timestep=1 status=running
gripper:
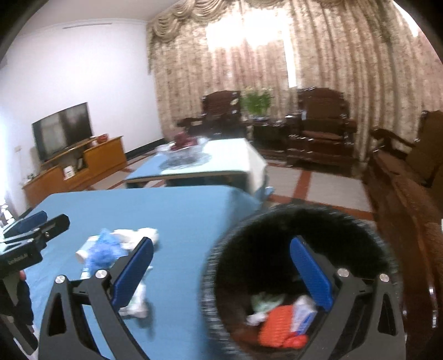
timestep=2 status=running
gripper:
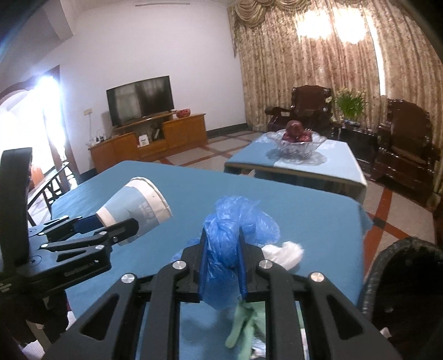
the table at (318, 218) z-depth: 0.3 m
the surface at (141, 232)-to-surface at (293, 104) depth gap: 2.3 m
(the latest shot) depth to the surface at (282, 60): 2.3 m
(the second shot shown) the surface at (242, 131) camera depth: 3.8 m
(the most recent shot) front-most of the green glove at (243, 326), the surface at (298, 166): The green glove at (243, 326)
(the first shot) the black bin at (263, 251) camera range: 0.3 m
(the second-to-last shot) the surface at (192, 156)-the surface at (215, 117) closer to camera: The surface at (192, 156)
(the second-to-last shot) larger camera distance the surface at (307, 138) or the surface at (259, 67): The surface at (259, 67)
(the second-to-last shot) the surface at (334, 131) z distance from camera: 1.8 m
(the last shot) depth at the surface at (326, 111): 2.0 m
